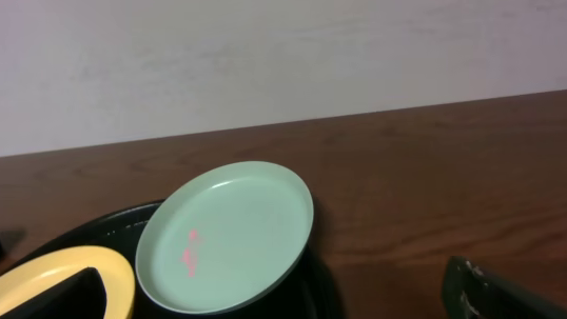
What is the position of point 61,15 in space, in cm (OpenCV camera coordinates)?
(-37.0, -24.1, 54.9)

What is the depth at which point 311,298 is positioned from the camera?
0.285 metres

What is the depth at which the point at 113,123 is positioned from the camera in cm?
64.0

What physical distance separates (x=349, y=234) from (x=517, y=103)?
384 mm

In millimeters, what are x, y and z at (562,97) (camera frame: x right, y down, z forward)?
(418, -93, 537)

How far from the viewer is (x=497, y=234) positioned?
32.2cm

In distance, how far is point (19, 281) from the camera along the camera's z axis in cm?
33.1

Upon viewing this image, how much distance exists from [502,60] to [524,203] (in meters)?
0.290

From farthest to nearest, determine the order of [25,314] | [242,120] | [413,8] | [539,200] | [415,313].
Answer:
[242,120], [413,8], [539,200], [415,313], [25,314]

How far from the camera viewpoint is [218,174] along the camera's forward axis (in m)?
0.410

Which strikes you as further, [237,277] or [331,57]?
[331,57]

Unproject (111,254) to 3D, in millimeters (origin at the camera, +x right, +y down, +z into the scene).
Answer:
(-177, 98, 338)

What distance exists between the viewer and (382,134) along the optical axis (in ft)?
1.729

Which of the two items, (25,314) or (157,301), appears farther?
(157,301)

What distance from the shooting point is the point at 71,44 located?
1.871 ft

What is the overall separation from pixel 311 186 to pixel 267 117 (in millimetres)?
220

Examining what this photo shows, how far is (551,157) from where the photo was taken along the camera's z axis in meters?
0.412

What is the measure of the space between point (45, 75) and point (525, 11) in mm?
790

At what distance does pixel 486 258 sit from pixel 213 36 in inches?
18.68

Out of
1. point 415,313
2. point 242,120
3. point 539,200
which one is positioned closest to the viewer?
point 415,313

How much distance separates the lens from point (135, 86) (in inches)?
23.65

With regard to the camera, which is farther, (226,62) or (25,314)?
(226,62)

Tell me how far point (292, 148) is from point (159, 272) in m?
0.275
